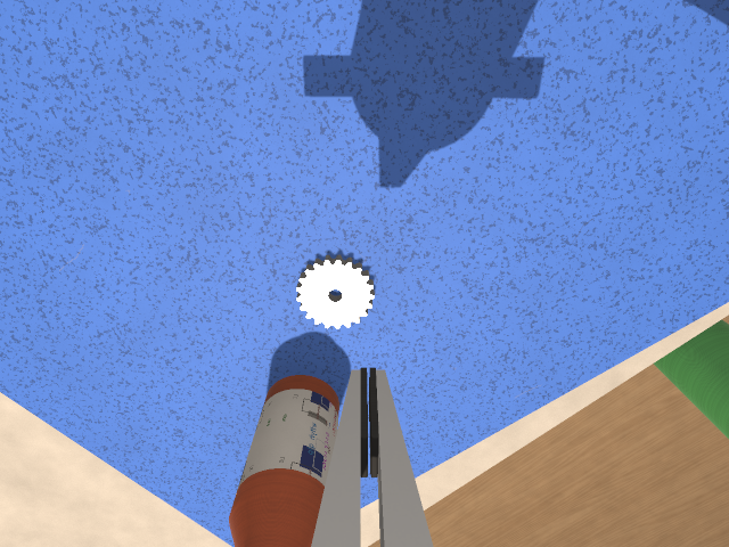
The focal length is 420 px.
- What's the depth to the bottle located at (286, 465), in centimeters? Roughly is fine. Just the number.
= 23
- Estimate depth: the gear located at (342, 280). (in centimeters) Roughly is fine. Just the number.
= 26
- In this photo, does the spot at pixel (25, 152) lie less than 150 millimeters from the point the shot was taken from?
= No
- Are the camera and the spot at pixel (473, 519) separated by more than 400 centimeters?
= No
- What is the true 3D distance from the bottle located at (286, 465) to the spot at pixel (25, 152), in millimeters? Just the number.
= 226
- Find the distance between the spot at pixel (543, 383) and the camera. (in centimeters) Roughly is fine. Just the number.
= 30
